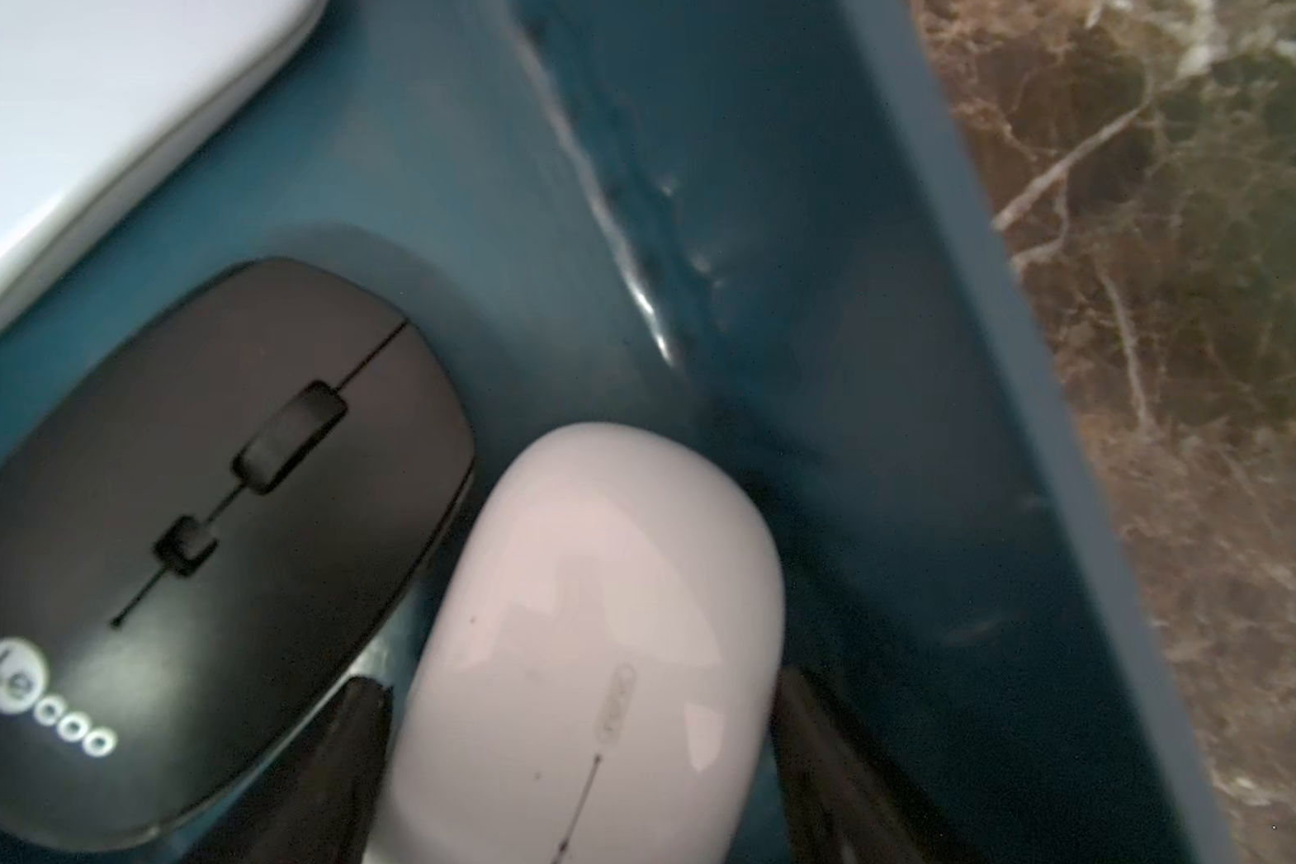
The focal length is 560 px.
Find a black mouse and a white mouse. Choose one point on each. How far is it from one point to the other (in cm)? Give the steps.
Black mouse: at (174, 566), depth ≈ 8.1 cm
White mouse: at (581, 734), depth ≈ 7.4 cm
Gap in the image plane ≈ 6.2 cm
Depth gap = 8.1 − 7.4 = 0.7 cm
Distance = √(gap in the image plane² + depth gap²) = √(6.2² + 0.7²) = 6.2 cm
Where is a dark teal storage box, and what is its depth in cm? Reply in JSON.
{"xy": [526, 102], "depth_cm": 11.0}
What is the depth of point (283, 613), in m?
0.083
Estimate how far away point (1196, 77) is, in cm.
12.4
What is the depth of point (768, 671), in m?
0.082
